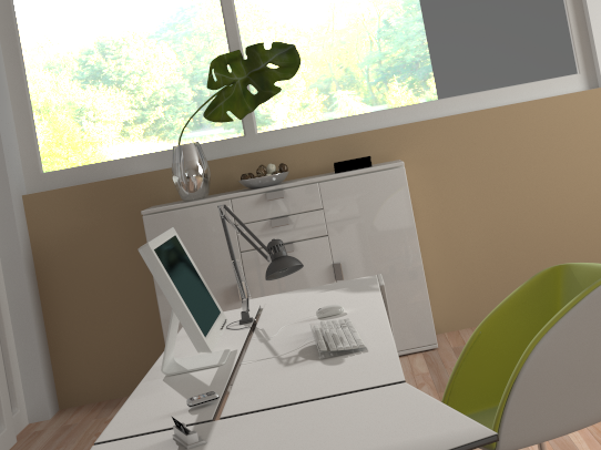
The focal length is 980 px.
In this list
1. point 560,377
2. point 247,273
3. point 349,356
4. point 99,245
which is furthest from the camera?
point 99,245

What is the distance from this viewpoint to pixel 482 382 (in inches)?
119

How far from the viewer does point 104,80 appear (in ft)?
20.0

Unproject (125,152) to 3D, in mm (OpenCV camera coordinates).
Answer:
(-1076, -456, 6148)

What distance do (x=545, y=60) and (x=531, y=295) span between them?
3.29 metres

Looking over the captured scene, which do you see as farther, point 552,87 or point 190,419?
point 552,87

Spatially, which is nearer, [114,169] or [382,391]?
[382,391]

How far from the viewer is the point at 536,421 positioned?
8.87 feet

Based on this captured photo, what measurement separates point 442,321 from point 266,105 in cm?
172

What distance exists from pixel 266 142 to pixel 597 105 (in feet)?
6.79

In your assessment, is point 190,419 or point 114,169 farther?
point 114,169

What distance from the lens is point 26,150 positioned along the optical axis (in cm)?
615

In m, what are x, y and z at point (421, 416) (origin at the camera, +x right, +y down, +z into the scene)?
(0.27, 0.42, 2.26)

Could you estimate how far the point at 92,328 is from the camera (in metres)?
6.15

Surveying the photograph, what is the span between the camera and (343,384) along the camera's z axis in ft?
8.75

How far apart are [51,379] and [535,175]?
3.16 meters

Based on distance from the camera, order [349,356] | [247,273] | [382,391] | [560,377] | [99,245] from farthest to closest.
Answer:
[99,245], [247,273], [349,356], [560,377], [382,391]

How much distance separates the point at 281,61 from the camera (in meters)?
5.72

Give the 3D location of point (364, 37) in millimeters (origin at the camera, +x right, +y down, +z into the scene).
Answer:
(395, -1172, 6022)

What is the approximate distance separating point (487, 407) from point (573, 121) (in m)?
3.32

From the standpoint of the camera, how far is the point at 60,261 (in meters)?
6.12

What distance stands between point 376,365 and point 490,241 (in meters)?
3.38

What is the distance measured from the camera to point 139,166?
20.1ft
